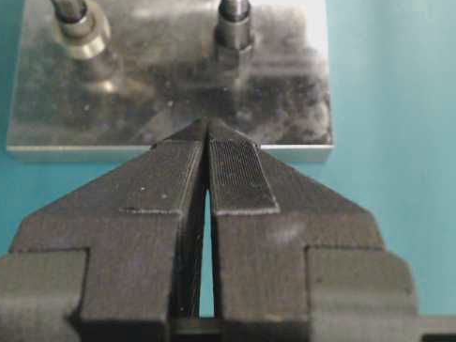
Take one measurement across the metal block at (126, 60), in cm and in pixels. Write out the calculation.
True size ≈ 14.6 cm
Opposite edges: (18, 60), (327, 60)
Size in the image = 327 − 18 = 309 px
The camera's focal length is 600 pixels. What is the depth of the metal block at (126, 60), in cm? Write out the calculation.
Depth = focal length × true size ÷ size in the image = 600 × 14.6 ÷ 309 = 28.3 cm
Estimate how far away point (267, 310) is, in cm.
7.5
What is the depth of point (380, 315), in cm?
7.4
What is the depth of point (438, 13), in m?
0.31
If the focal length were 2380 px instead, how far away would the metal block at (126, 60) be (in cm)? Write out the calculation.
Depth = focal length × true size ÷ size in the image = 2380 × 14.6 ÷ 309 = 112.5 cm
